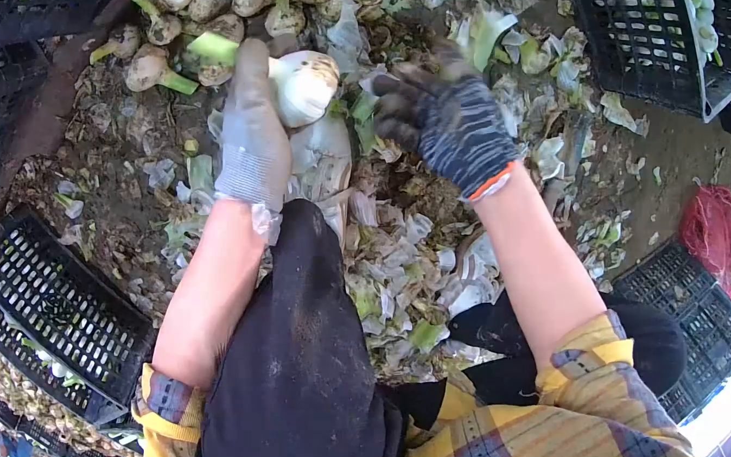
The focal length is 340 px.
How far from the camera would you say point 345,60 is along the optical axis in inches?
14.98

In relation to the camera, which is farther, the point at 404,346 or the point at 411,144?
the point at 404,346

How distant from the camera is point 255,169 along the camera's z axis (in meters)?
0.23

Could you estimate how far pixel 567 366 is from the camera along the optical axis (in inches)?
9.32

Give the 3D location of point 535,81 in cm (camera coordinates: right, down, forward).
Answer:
(27.4, -22.9, 44.6)

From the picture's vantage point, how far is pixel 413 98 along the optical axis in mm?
306

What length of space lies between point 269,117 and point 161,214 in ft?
1.32

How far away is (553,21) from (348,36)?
34.5cm

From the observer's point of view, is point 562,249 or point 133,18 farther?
point 133,18

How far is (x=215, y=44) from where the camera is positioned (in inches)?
7.79

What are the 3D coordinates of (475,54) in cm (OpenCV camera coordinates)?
(14.5, -22.2, 37.5)

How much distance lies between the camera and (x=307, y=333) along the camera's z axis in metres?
0.22

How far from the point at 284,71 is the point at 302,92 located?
0.076 feet

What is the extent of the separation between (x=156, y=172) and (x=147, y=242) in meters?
0.15

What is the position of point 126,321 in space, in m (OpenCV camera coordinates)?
(-0.504, 0.205, 0.559)

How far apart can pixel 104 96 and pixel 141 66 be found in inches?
5.74

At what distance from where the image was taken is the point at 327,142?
1.365ft

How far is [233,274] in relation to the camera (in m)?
0.23

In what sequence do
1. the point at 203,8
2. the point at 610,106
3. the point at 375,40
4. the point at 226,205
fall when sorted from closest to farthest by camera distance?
the point at 226,205 → the point at 203,8 → the point at 375,40 → the point at 610,106

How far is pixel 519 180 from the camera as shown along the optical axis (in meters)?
0.26

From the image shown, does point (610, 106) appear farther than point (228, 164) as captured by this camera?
Yes

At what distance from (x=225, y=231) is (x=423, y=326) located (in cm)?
36.2

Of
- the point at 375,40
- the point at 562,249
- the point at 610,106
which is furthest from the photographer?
the point at 610,106
